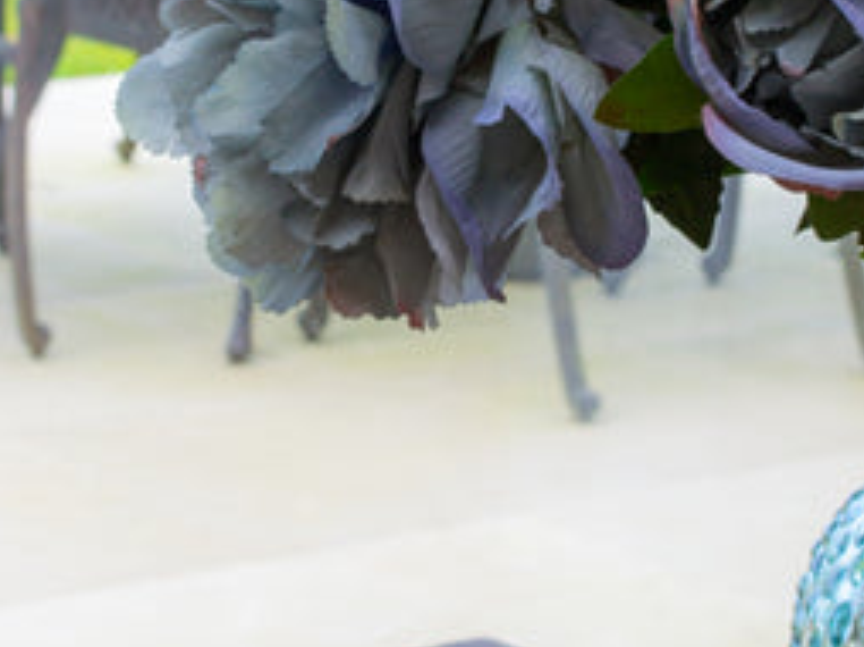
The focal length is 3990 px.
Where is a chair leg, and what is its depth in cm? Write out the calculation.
Pixel: (18, 199)
Endpoints: (25, 22), (32, 355)
Size in pixels = √((32 - 25)² + (355 - 22)²) = 333 px
Actual size ≈ 39.4 cm
Depth = focal length · actual size / size in pixels = 3990 · 39.4 / 333 = 472.1 cm
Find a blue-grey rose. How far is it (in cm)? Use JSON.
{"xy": [386, 35], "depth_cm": 91.9}
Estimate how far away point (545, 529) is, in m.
4.210
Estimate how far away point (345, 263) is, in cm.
93.9
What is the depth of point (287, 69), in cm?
91.2
